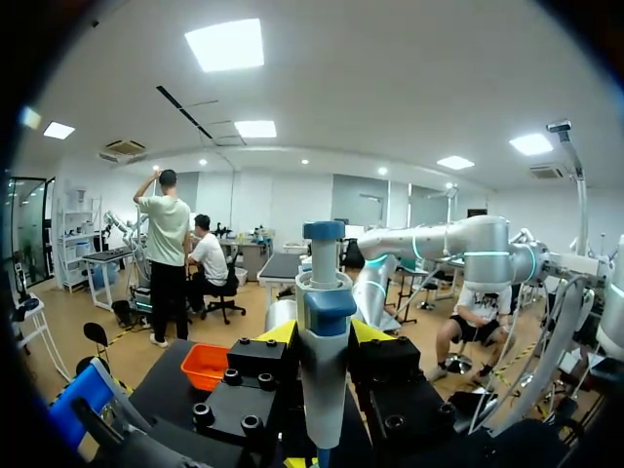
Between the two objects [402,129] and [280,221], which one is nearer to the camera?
[402,129]

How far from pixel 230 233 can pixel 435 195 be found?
5651mm

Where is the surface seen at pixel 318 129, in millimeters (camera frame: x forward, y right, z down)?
(2819, -59, -1758)

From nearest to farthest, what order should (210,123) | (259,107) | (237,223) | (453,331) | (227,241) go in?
(453,331), (259,107), (210,123), (227,241), (237,223)

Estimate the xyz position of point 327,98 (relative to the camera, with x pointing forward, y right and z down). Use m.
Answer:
(1.936, 0.056, -1.654)

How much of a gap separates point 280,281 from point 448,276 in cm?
397.3

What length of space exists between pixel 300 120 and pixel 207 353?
2886 mm

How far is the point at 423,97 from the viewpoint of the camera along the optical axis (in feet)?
5.233

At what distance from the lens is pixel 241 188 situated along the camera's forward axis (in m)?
4.920

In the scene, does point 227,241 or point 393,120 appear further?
point 227,241

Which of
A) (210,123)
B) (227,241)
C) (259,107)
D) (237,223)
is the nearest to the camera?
(259,107)

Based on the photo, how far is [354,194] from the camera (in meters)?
5.523

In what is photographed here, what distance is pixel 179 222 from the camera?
4.802ft

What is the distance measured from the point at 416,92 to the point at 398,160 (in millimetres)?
2492

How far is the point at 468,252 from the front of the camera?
1.300 ft

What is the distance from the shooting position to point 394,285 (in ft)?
13.728

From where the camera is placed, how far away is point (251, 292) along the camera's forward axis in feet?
10.927

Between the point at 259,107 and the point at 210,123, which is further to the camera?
the point at 210,123

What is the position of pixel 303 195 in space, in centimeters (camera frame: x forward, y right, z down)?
(524.6, -47.7, -125.9)

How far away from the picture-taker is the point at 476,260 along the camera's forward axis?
0.373 meters

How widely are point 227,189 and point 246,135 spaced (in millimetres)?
2491

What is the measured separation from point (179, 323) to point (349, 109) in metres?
3.053

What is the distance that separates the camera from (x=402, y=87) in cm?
150.9
